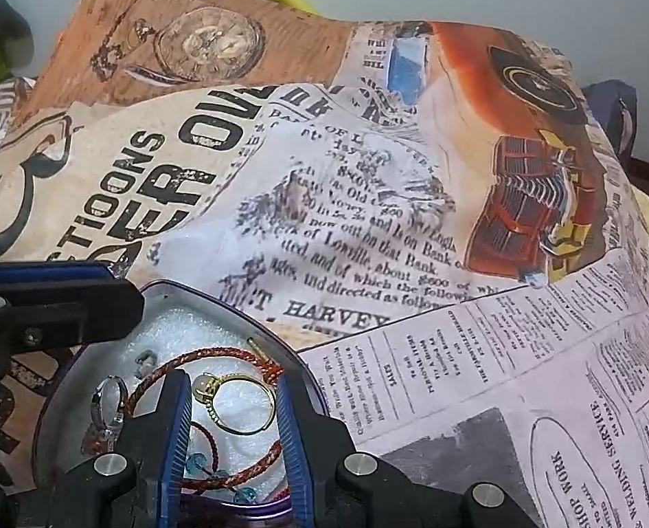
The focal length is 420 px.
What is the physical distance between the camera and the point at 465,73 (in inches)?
18.03

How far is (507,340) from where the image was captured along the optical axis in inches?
6.98

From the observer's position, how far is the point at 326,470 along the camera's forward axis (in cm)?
8.0

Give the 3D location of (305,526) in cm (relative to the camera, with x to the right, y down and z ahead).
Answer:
(-0.1, 4.8, 6.8)

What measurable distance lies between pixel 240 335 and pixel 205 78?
356 millimetres

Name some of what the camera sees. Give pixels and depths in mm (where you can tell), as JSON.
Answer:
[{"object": "clear stone", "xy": [110, 403]}, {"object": "box", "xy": [76, 397], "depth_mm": 124}, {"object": "bedspread", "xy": [481, 445], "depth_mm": 143}]

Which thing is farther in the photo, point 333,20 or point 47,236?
point 333,20

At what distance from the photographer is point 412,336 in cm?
17.9

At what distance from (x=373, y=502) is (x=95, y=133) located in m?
0.270

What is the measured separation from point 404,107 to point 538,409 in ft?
1.108

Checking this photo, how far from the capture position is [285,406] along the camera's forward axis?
10.5 centimetres

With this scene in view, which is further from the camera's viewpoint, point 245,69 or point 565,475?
point 245,69

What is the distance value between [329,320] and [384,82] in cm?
39.6

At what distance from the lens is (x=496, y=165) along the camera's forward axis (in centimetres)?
32.4

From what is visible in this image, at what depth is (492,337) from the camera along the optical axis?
179mm

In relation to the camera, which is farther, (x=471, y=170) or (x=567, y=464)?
(x=471, y=170)

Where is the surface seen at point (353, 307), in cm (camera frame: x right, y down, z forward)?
(1.3, 1.9, 19.0)

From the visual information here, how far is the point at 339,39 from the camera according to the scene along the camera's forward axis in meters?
0.554
